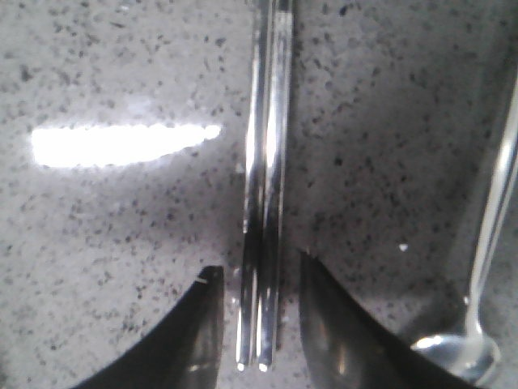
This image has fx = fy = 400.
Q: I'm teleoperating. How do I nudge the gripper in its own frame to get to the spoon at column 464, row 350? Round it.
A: right 7 cm, down 3 cm, forward 1 cm
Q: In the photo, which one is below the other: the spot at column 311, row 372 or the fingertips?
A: the spot at column 311, row 372
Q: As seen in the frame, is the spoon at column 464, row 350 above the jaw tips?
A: no
